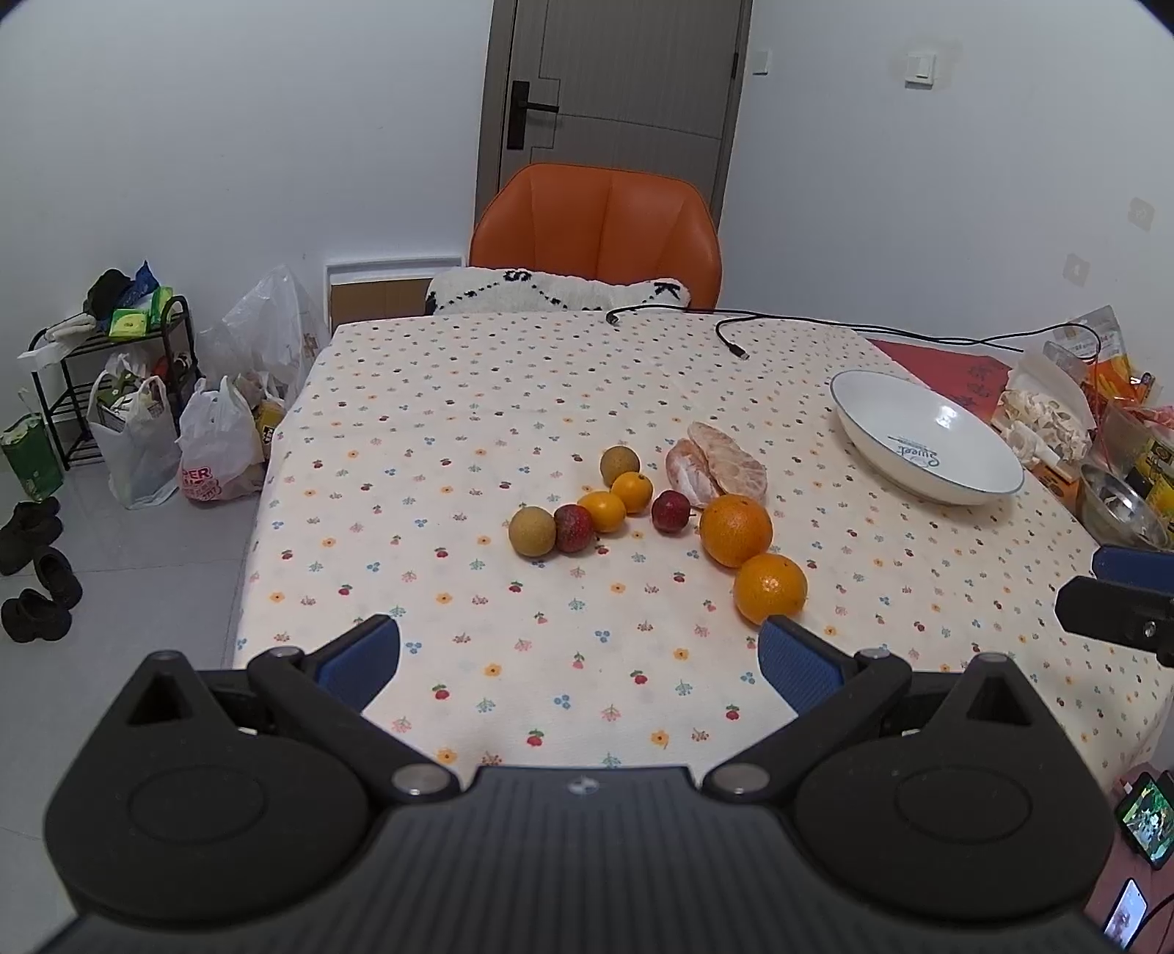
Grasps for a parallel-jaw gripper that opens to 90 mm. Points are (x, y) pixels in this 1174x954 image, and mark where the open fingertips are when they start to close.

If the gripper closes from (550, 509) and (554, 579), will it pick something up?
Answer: Yes

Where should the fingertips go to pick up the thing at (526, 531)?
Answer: [[483, 533], [621, 545]]

